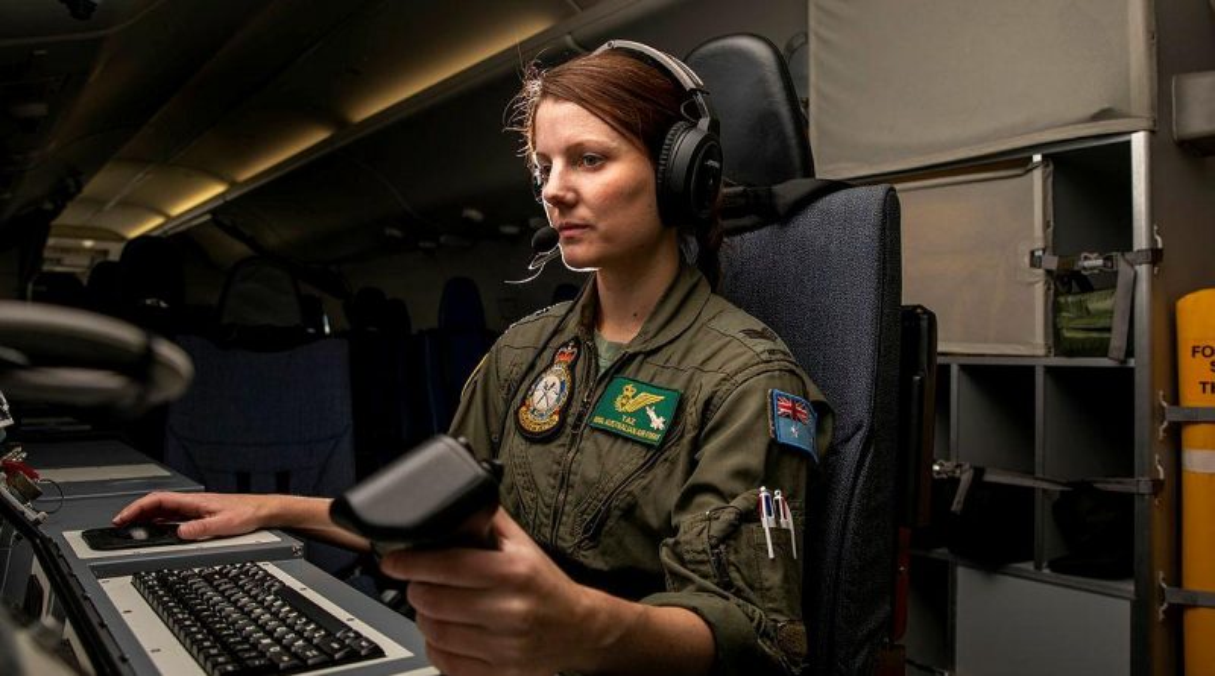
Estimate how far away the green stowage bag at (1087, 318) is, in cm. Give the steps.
Opposite edges: (1084, 291), (1084, 356)
Physical size ≈ 15.8 cm
Size in the image = 356 - 291 = 65 px
Focal length ≈ 880 px
Depth = focal length · physical size / size in the image = 880 · 15.8 / 65 = 213.9 cm
